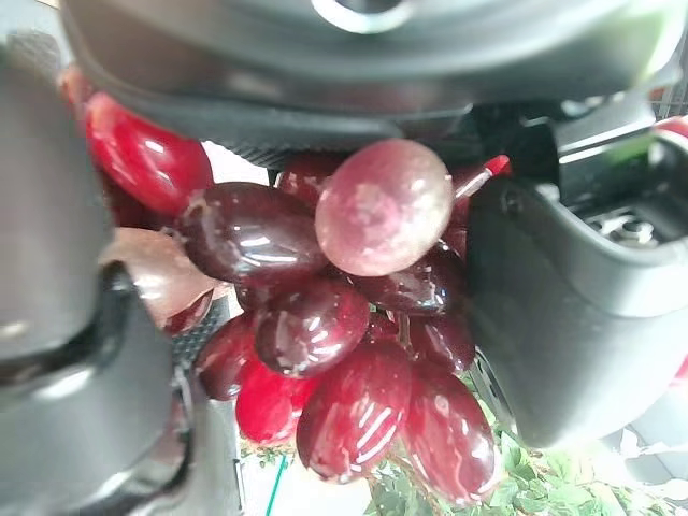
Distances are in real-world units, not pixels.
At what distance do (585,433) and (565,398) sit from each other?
0.037 feet

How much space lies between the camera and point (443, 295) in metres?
0.076

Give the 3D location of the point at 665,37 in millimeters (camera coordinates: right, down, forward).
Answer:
(37, -28, 39)

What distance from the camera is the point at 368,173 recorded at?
0.199 feet

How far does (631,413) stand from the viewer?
6.1cm

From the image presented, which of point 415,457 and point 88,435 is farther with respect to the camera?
point 415,457

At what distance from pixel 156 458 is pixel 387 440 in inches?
2.01

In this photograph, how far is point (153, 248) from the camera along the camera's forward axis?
0.073 m

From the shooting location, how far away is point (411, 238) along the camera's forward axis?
62mm

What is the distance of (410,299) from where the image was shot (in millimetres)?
75

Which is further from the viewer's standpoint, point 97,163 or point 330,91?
point 97,163

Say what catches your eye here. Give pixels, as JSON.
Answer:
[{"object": "grapes", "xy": [321, 321]}]

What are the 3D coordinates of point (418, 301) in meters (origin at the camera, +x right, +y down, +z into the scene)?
(0.013, 0.007, 0.075)

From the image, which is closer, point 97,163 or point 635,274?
point 635,274

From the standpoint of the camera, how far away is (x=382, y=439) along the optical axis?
7.3 cm

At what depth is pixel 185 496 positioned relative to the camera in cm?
8.9

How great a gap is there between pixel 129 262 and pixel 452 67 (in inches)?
2.79

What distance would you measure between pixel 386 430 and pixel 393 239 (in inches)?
1.70
